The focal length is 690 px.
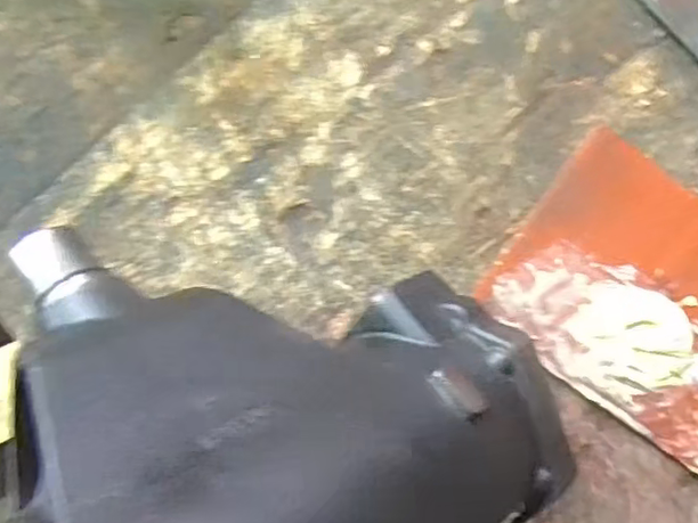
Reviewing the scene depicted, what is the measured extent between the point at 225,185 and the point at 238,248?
0.186 feet

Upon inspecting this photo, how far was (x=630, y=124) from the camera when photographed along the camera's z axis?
53.9 centimetres

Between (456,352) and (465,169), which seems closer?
(456,352)

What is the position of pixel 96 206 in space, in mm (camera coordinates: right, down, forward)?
(-224, -49, 613)

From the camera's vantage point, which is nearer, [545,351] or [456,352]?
[456,352]

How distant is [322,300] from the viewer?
0.600 m

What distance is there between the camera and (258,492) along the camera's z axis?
33.6cm

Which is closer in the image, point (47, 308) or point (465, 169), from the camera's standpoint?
point (47, 308)

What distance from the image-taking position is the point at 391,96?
56.5 cm

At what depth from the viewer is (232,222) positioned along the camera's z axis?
600mm

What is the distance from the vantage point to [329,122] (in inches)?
22.65

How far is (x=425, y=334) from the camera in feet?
1.519

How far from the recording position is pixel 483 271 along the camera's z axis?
1.879 ft

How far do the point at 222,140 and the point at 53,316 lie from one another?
0.227 meters

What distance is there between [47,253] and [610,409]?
0.446m

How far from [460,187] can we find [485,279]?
79 mm

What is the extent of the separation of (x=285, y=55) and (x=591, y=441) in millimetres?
413

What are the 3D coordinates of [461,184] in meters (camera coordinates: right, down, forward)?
(0.093, -0.064, 0.564)

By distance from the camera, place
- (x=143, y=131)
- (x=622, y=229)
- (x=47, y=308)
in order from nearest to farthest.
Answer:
(x=47, y=308) < (x=622, y=229) < (x=143, y=131)

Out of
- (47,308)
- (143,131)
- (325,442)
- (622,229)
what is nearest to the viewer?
(325,442)

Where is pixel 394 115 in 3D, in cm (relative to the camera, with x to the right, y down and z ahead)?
(3.7, -12.1, 56.7)

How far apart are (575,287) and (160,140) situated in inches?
14.63

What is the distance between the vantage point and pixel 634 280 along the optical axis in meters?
0.544
